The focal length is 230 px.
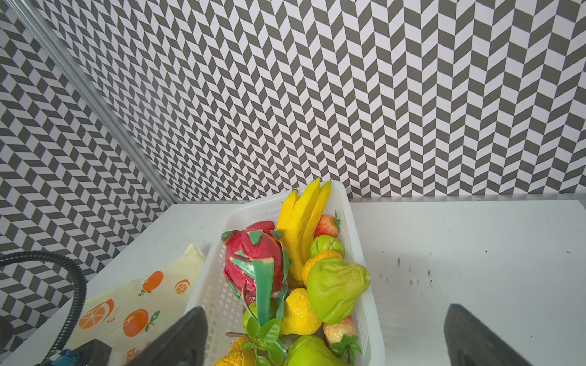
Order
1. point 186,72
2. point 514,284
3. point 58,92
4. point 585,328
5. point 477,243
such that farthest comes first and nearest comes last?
point 58,92 → point 186,72 → point 477,243 → point 514,284 → point 585,328

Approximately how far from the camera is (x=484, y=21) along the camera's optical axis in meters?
0.320

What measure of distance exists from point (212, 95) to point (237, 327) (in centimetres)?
47.9

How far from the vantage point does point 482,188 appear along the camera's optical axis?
1.482ft

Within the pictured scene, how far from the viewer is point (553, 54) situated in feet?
1.009

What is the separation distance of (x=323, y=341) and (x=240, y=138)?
1.590 ft

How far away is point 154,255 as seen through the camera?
0.701 meters

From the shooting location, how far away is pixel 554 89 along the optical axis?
327 millimetres

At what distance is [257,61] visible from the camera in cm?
49.1

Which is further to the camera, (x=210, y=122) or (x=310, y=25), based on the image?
(x=210, y=122)

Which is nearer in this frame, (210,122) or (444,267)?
(444,267)

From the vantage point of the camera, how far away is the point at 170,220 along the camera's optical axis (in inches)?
32.76

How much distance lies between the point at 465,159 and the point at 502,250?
0.173 m

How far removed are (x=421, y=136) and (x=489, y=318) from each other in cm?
30.3

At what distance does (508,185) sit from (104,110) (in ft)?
3.571

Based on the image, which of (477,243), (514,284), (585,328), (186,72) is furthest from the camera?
(186,72)

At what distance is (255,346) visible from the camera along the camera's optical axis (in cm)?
28.7

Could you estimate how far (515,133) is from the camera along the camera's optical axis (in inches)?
14.94

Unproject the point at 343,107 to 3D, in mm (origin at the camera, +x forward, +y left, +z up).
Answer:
(475, -109, 145)

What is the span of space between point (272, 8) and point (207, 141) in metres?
0.384

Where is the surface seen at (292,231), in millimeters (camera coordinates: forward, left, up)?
(424, -3, -84)

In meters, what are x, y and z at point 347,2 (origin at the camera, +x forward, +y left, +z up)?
(0.373, -0.091, 0.275)

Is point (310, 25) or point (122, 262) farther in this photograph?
point (122, 262)
